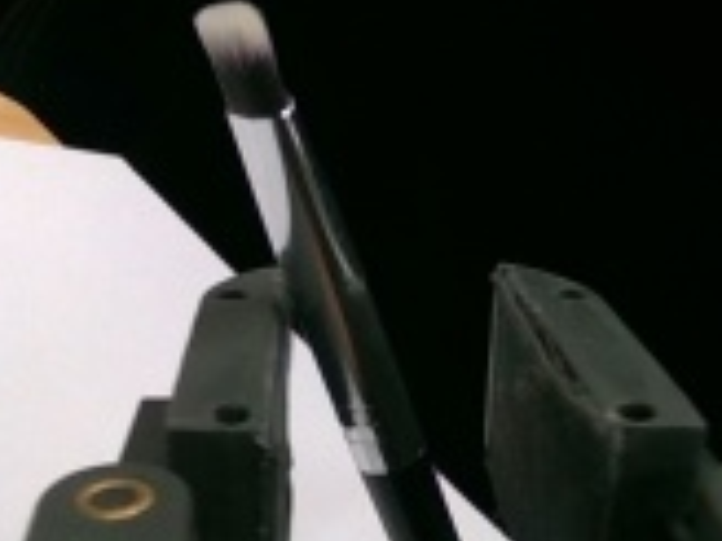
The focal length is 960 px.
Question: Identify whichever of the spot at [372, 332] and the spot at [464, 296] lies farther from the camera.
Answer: spot at [464, 296]

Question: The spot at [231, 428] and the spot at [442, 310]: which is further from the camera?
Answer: spot at [442, 310]

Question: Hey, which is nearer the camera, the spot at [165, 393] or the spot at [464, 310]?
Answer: spot at [165, 393]

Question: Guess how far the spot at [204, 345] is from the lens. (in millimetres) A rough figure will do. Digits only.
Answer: 88

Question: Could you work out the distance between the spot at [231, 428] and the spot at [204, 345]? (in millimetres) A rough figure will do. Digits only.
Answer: 15

